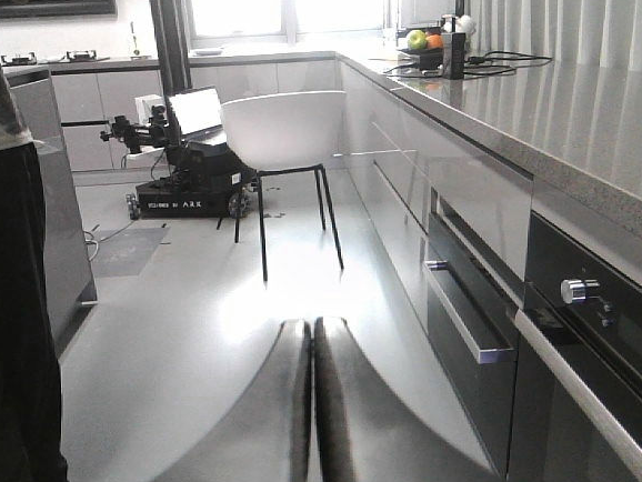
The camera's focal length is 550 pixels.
Which is the far one, pixel (532, 198) or pixel (365, 213)?
1. pixel (532, 198) 2. pixel (365, 213)
2

Where along the depth axis is pixel (113, 283), counting from the camera?
1. 244 cm 2. 364 cm
1

Please report the distance between the lens and pixel (301, 317).
1. 122 cm 2. 211 cm
2

Which of pixel (504, 471) or pixel (593, 339) is the shorter distance from the camera?
1. pixel (504, 471) 2. pixel (593, 339)
2

Range to pixel (136, 270)?
1. 594 cm 2. 390 cm 3. 169 cm 4. 256 cm
4

how far pixel (593, 339) from pixel (136, 270)
1. 374 cm 2. 220 cm
2

